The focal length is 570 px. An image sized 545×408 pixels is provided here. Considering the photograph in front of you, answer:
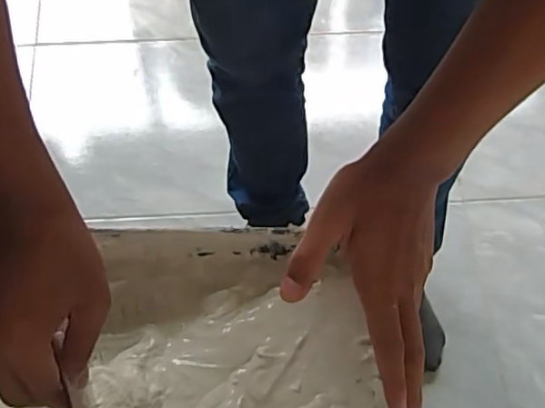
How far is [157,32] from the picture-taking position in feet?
3.888

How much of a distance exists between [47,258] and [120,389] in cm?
14.1

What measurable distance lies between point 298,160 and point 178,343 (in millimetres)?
429

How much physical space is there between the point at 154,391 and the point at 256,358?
0.079 metres

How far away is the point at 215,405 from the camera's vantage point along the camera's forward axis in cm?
40.7

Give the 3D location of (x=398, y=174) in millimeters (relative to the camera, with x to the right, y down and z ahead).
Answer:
(77, -17, 356)

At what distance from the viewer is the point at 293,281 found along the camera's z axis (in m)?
0.338

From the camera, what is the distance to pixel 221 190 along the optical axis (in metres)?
1.027

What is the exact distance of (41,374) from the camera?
1.005 ft

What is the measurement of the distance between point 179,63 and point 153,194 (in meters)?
0.303

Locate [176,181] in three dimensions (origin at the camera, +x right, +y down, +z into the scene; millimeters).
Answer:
(-172, -38, 1033)

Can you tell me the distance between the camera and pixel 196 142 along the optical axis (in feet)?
3.466

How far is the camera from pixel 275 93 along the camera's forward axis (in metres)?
0.703

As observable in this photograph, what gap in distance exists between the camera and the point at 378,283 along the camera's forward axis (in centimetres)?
34.8

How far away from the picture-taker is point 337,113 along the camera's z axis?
1.096m

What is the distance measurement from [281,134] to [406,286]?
1.437ft

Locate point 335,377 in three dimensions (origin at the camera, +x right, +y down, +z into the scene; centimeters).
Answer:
(4.6, 13.0, 41.5)
